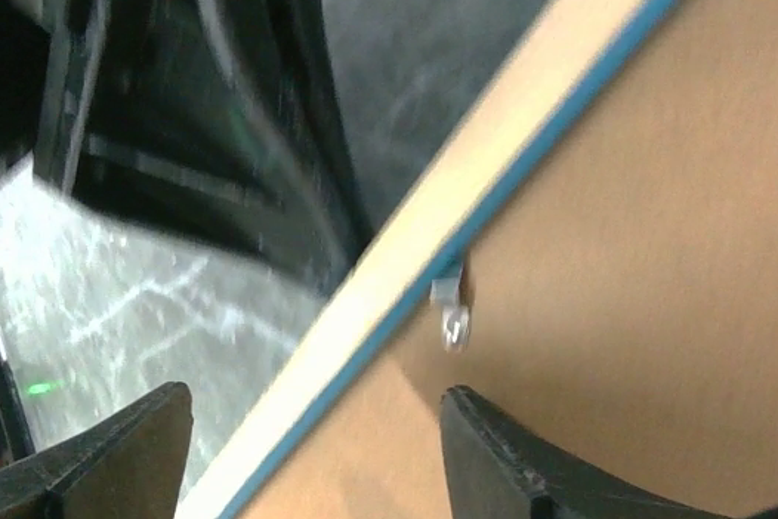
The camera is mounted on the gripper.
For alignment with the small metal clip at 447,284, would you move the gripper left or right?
Right.

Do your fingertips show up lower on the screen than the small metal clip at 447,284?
Yes.

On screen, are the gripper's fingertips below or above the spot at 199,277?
Below.

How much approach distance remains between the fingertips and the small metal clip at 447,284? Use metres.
0.024 m.

